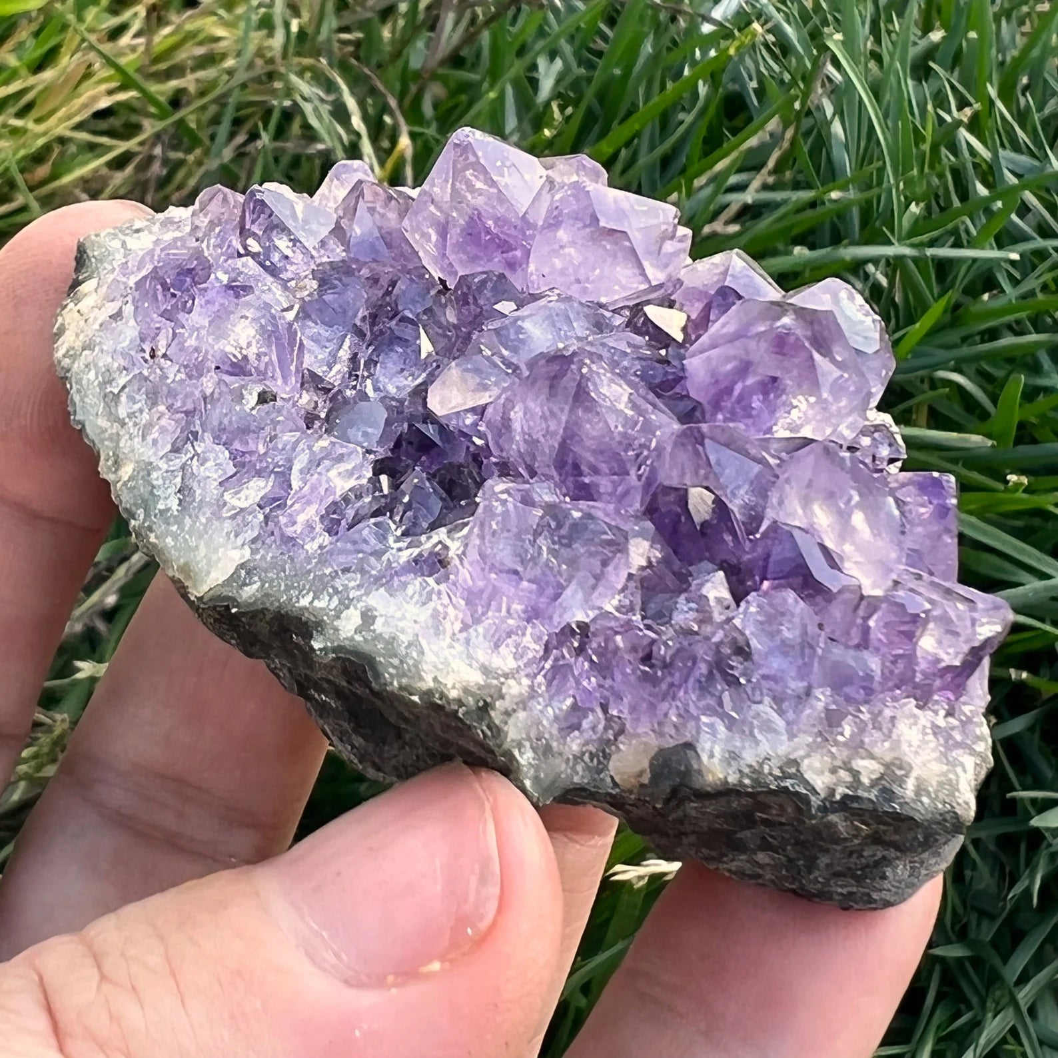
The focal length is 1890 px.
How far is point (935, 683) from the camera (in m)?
0.132
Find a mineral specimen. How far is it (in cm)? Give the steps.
Location: (552, 507)
Opposite edges: (86, 240), (982, 751)
Apparent size = sqrt((982 - 86)^2 + (751 - 240)^2) = 1031 px
Actual size ≈ 7.4 cm
Depth = focal length * actual size / apparent size = 1890 * 7.4 / 1031 = 13.6 cm
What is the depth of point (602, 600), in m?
0.131
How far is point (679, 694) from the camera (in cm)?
13.2
